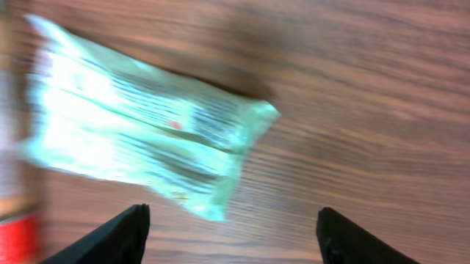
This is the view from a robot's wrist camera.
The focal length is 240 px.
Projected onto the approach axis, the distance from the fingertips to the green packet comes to 1.5 inches.
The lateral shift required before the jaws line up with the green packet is 1.9 inches left.
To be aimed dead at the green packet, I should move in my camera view up.
